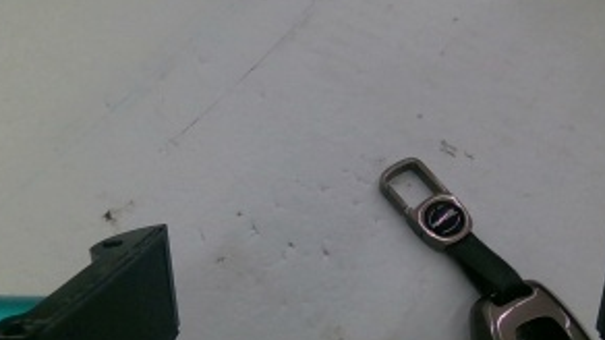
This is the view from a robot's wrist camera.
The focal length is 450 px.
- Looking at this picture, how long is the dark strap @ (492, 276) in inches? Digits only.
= 1.1
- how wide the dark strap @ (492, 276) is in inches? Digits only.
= 0.5
